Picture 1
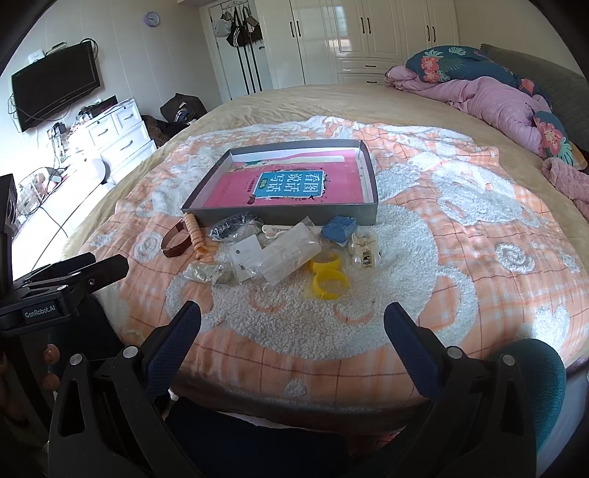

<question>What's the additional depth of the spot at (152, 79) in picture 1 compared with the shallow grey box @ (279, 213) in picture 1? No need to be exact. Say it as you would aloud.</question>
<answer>one hundred twenty-three centimetres</answer>
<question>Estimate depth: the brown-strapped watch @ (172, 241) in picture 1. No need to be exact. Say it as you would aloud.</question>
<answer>thirty-four centimetres</answer>
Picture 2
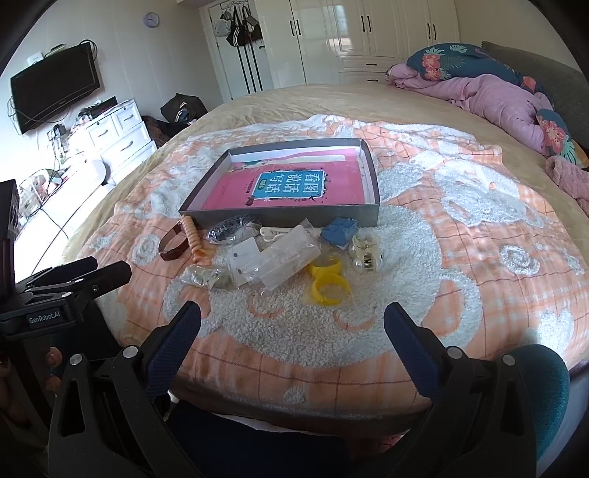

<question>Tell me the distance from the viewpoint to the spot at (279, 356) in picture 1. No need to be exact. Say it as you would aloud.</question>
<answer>twenty centimetres</answer>
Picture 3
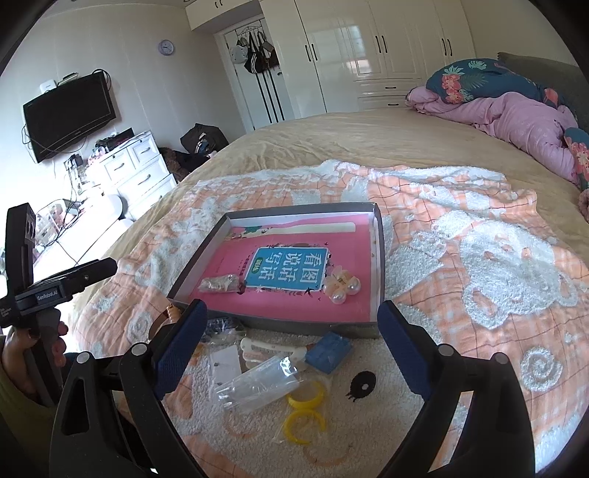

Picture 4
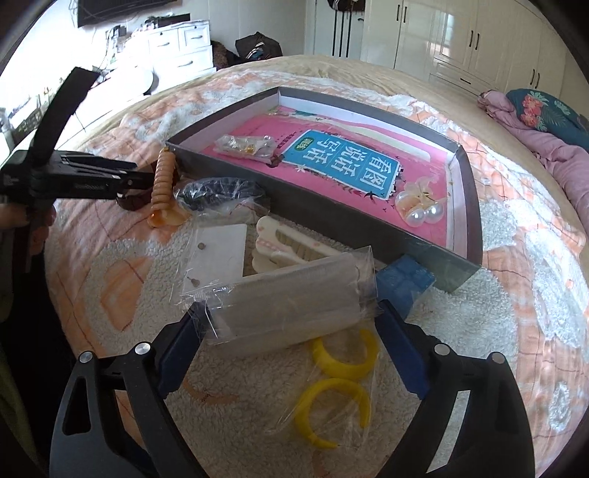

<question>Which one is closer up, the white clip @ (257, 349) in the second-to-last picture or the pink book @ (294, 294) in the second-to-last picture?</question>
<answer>the white clip</answer>
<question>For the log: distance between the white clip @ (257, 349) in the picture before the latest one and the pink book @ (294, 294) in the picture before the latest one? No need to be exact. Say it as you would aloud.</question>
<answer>ten centimetres</answer>
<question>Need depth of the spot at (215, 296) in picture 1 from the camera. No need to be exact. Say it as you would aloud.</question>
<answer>twenty-six centimetres</answer>
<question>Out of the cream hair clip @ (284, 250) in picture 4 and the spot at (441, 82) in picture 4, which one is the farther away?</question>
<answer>the spot at (441, 82) in picture 4</answer>
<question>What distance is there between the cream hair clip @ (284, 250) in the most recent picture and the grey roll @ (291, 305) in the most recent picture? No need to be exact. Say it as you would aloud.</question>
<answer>four centimetres</answer>
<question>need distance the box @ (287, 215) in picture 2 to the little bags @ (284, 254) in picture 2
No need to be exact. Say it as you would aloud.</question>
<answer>eight centimetres</answer>
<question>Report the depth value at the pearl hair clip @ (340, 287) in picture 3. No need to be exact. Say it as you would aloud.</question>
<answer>twenty-seven centimetres</answer>
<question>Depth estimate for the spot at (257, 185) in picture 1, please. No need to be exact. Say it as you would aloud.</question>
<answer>forty-one centimetres</answer>
